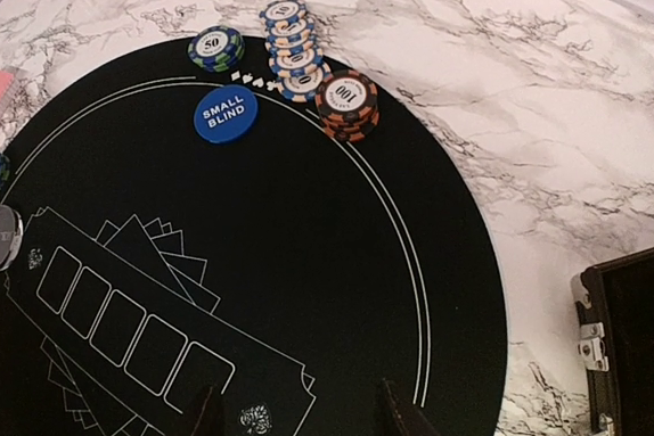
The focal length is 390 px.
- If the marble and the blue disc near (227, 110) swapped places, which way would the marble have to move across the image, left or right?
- left
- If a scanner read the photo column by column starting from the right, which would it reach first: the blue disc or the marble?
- the marble
